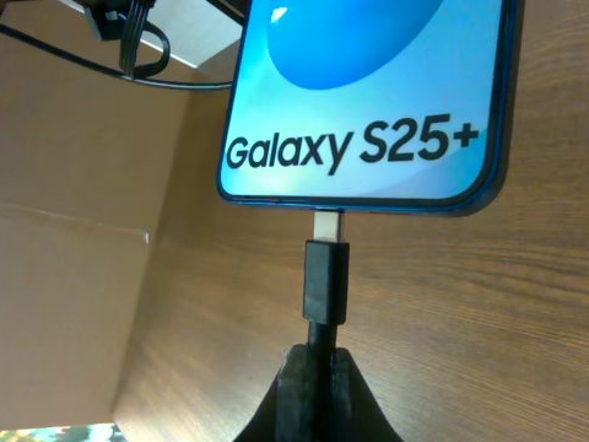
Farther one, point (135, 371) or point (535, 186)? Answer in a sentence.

Between point (135, 371) and point (535, 186), the one lying at greater depth is point (135, 371).

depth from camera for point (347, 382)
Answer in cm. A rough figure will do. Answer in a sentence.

Point (347, 382) sits 7 cm from the camera.

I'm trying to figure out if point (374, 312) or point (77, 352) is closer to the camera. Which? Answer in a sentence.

Comparing point (374, 312) with point (77, 352), the nearer to the camera is point (374, 312).

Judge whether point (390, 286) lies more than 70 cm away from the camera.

nope

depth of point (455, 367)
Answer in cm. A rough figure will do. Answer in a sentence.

From the look of it, point (455, 367) is 30 cm from the camera.

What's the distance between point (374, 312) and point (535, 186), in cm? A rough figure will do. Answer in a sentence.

The direct distance between point (374, 312) and point (535, 186) works out to 18 cm.

